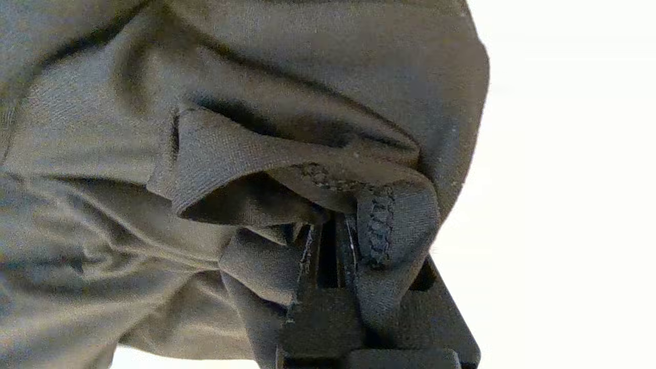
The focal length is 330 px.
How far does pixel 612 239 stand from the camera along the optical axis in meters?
0.186

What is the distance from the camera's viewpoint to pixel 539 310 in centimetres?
21.2

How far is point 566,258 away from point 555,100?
0.102m

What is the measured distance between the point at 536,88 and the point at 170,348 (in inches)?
8.98

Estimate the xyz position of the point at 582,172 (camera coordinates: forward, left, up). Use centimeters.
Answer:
(16.5, -12.9, 0.7)

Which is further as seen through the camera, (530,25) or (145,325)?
(145,325)

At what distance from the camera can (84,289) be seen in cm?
16.1

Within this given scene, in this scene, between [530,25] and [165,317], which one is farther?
[165,317]

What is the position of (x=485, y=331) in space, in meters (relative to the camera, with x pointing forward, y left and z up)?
(0.220, -0.106, -0.097)

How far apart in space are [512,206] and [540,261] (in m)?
0.050

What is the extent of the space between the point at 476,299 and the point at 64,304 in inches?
8.88

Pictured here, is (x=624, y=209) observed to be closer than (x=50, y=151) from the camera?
No

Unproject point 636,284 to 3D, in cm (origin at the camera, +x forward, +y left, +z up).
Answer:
(20.3, -19.2, -6.0)

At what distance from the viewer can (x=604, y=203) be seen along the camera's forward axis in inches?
6.93

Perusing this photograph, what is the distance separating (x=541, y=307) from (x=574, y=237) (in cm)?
5.5

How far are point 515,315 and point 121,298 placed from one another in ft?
0.757

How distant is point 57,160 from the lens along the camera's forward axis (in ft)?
0.421

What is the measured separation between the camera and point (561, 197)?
17.2 centimetres

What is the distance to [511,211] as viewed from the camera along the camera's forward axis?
0.571 ft

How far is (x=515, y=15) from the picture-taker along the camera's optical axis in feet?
0.426

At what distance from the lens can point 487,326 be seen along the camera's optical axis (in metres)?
0.218
